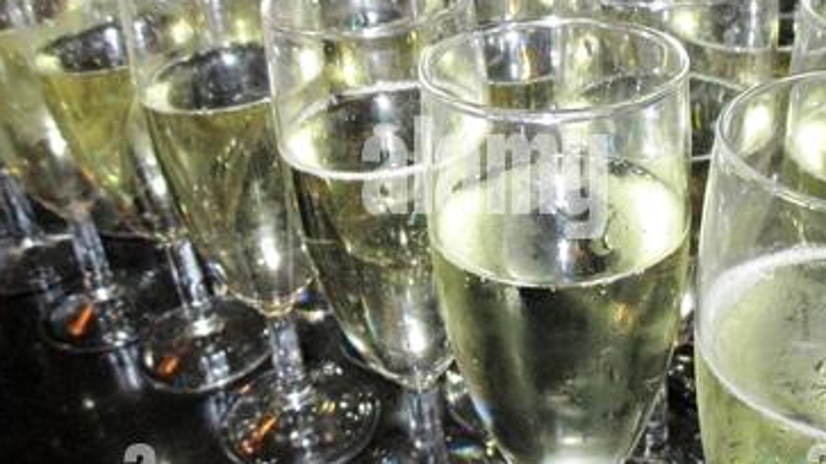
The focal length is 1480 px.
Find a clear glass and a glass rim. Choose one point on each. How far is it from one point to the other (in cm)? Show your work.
Clear glass: at (378, 205), depth ≈ 35.4 cm
Glass rim: at (554, 114), depth ≈ 28.6 cm
Offset across the image ≈ 4.3 cm
Depth offset = 35.4 - 28.6 = 6.8 cm
Distance = sqrt(offset across the image^2 + depth offset^2) = sqrt(4.3^2 + 6.8^2) = 8.0 cm
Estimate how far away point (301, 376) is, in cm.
49.9
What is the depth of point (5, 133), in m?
0.50
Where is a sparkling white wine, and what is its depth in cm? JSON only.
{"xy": [563, 319], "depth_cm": 30.3}
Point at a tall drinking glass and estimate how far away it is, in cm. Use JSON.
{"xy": [558, 233], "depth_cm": 31.7}
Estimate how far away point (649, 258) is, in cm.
30.9
